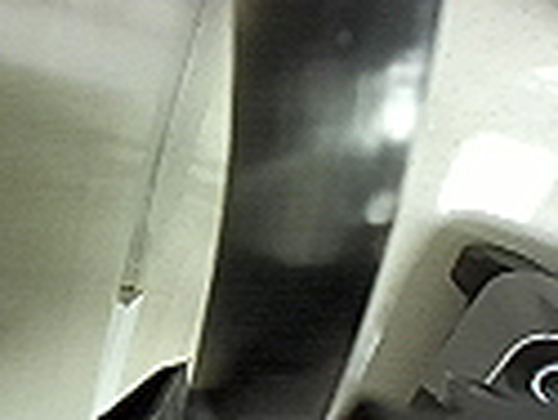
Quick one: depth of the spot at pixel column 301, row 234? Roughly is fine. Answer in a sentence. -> Along the camera's viewing axis, the spot at pixel column 301, row 234 is 11 centimetres out.
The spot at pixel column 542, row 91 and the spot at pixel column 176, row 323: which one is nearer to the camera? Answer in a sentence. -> Weighing the spot at pixel column 542, row 91 against the spot at pixel column 176, row 323 for camera distance, the nearer is the spot at pixel column 542, row 91.
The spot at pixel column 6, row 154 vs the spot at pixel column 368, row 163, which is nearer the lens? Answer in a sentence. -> Between the spot at pixel column 6, row 154 and the spot at pixel column 368, row 163, the one closer to the camera is the spot at pixel column 368, row 163.
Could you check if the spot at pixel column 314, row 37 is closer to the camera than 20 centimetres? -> Yes.
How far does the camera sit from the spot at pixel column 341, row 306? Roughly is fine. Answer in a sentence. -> By my estimate, the spot at pixel column 341, row 306 is 11 centimetres from the camera.
